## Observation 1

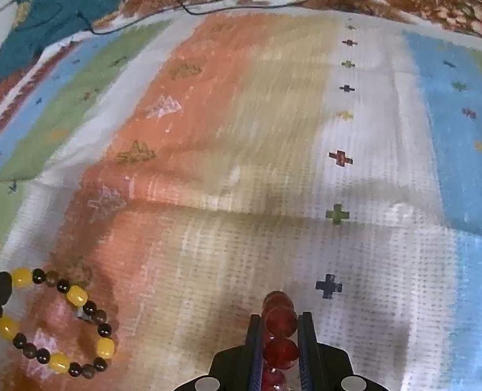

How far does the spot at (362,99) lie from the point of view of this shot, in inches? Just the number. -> 11.7
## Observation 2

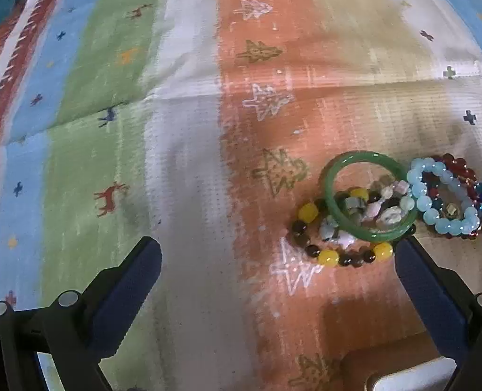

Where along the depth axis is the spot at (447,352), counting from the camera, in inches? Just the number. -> 2.4
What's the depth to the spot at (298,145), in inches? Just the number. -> 8.5
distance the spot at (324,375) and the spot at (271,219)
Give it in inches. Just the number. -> 4.7
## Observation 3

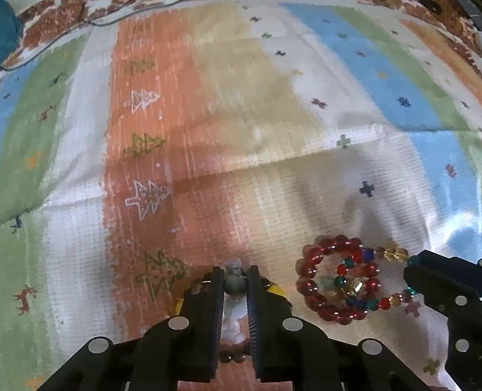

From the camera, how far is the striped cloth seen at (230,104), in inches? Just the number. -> 10.3
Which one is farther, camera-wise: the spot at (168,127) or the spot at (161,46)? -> spot at (161,46)
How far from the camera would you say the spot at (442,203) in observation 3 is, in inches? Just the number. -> 8.4
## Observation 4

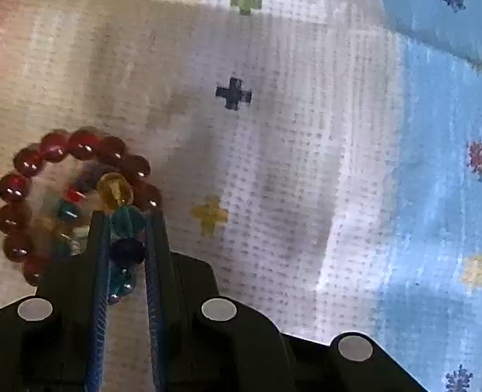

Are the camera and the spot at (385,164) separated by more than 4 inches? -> yes
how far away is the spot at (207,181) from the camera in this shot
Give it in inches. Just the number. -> 7.2
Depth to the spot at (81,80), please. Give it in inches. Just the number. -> 7.3
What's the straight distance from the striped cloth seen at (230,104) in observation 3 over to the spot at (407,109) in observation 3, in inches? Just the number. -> 9.2
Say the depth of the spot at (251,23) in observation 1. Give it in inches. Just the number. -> 17.5
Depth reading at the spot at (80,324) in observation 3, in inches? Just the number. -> 6.0
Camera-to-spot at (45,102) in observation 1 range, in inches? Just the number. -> 16.5
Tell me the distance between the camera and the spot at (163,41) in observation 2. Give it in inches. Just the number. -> 10.6
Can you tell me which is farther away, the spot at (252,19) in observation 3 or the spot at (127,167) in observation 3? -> spot at (252,19) in observation 3
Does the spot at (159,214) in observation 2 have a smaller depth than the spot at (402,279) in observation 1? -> no
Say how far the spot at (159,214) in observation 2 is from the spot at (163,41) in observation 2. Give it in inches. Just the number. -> 7.4
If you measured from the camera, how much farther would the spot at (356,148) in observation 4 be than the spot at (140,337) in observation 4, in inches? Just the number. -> 1.5
